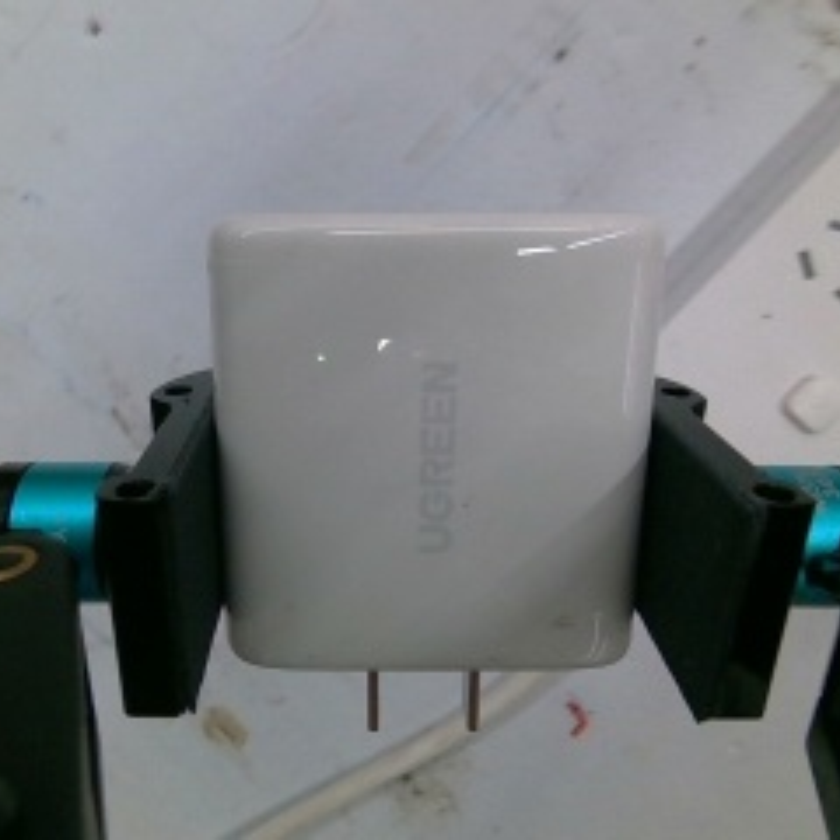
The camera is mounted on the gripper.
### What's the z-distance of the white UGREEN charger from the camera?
About 8.5 cm.

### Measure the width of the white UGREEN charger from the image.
About 4.9 cm.

